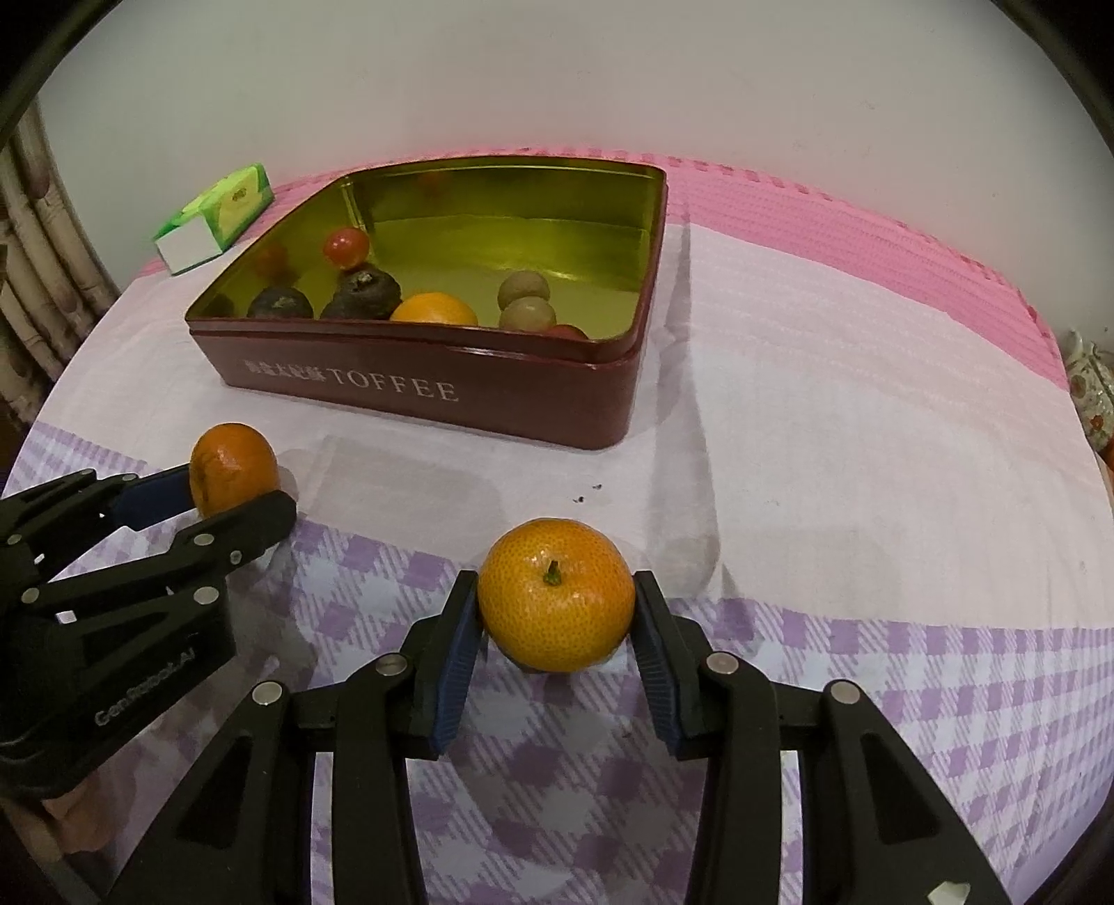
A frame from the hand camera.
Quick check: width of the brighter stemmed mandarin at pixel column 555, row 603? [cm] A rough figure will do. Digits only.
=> 4
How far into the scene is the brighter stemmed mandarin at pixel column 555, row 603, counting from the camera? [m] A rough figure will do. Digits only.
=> 0.10
